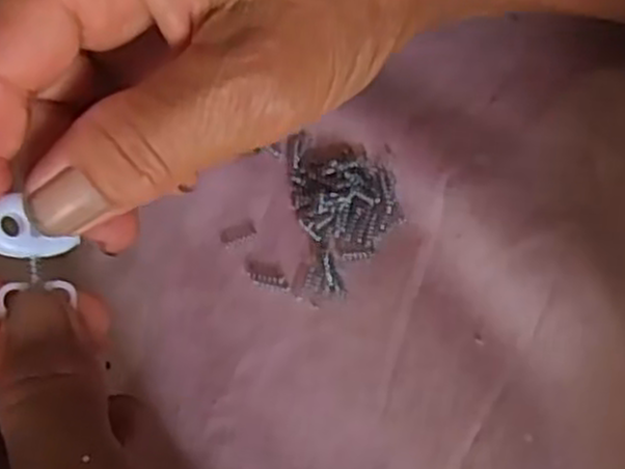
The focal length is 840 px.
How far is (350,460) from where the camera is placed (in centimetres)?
23.7

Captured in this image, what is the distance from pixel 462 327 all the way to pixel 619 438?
55 millimetres

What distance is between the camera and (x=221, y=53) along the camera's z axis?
187 mm

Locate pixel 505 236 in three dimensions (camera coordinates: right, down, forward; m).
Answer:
(0.059, 0.001, 0.257)

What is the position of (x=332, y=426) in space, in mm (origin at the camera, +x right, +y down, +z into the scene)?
(6, 57, 241)

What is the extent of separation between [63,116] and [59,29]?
0.093ft

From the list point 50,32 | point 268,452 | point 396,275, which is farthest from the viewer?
point 396,275

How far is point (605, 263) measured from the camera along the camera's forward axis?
0.816 feet

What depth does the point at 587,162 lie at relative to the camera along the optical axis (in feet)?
0.898

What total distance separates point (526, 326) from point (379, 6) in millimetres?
106

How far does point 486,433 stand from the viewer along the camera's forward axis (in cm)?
23.4

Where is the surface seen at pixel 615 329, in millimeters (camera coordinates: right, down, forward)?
(87, 27, 239)

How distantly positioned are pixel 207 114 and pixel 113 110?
0.069 feet

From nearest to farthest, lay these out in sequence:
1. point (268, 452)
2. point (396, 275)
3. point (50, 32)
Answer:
point (50, 32), point (268, 452), point (396, 275)

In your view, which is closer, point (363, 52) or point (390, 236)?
point (363, 52)

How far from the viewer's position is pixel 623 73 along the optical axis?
0.290 metres

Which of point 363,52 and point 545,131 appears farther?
point 545,131

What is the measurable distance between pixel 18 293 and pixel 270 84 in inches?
2.99

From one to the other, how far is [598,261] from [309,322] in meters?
0.089

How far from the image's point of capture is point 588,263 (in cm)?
24.9

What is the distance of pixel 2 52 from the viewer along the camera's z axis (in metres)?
0.181

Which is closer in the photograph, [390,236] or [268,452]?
[268,452]

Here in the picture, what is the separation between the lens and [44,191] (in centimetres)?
19.2
